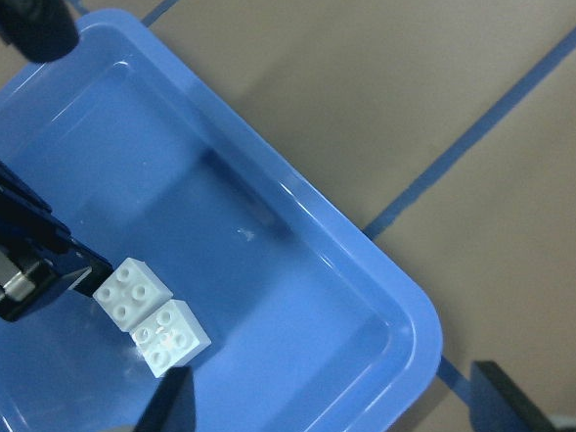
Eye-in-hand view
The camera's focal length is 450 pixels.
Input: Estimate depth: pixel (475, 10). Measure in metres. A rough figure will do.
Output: 0.30 m
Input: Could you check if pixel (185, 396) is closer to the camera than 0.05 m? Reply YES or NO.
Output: NO
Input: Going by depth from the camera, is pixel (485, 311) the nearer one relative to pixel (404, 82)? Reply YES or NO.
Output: YES
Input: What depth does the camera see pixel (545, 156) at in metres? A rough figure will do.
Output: 0.27 m
